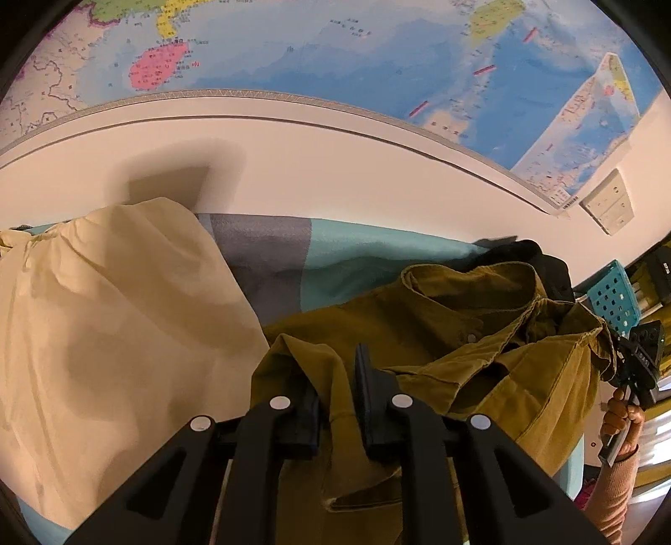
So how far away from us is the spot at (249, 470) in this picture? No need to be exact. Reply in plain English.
It's roughly 2 in from the lens.
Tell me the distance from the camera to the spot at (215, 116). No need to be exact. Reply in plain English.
Its depth is about 5 in.
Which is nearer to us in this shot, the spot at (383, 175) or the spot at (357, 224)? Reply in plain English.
The spot at (383, 175) is closer.
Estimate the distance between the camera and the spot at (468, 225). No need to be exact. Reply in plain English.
It's about 9 in away.
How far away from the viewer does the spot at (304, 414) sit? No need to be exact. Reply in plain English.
It's roughly 3 in from the lens.
